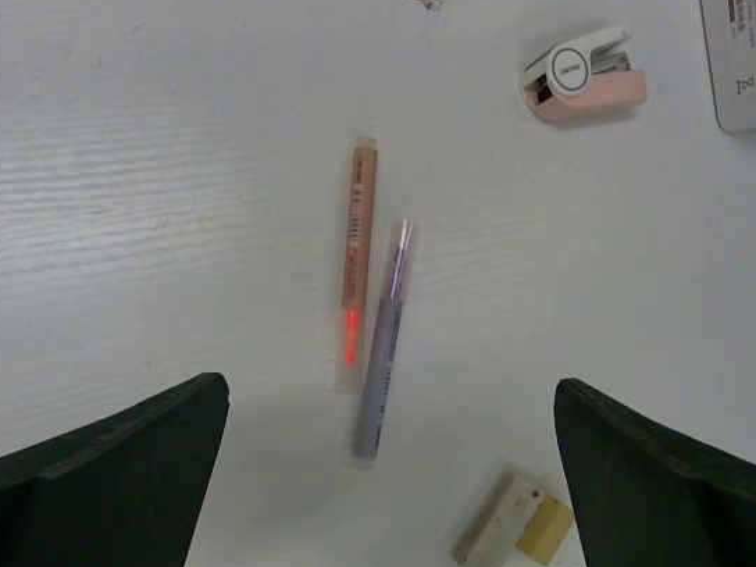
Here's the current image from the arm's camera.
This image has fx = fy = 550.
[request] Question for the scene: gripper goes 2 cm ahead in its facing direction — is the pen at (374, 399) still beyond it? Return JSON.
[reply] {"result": true}
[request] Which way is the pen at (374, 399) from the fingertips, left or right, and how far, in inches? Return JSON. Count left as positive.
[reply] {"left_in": 0.4}
